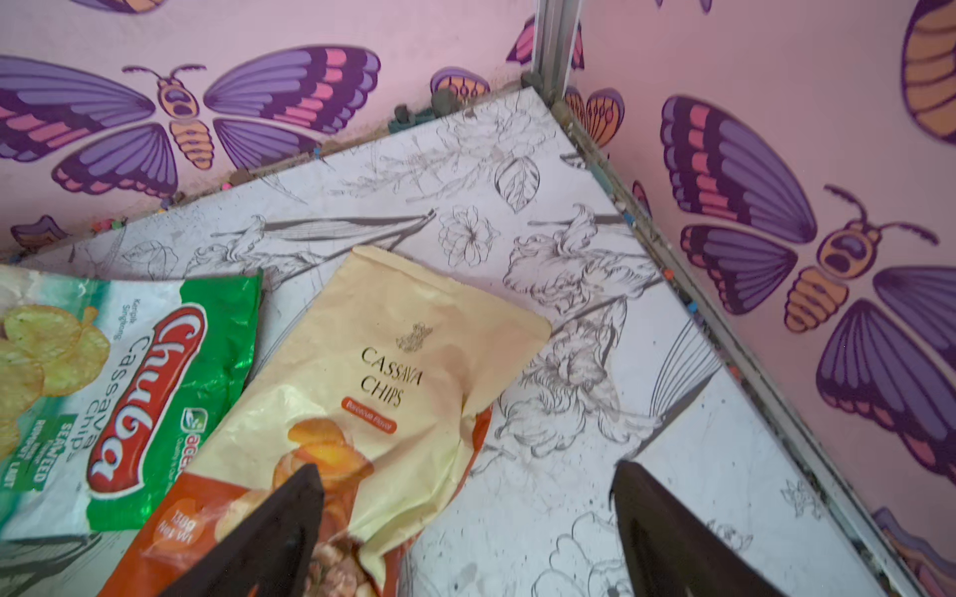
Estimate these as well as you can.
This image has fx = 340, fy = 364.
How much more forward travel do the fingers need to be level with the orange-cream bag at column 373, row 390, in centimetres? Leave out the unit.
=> 12.5
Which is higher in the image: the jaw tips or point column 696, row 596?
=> the jaw tips
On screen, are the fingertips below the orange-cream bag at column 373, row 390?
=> yes
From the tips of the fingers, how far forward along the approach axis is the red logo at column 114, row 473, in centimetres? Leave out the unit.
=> 9.2
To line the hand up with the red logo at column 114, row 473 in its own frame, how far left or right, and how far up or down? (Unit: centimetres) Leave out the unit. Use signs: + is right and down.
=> (-24.9, 12.2)
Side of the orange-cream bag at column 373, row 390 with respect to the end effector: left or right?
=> left
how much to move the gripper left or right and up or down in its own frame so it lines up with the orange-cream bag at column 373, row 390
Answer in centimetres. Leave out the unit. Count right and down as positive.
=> (-7.1, 8.0)
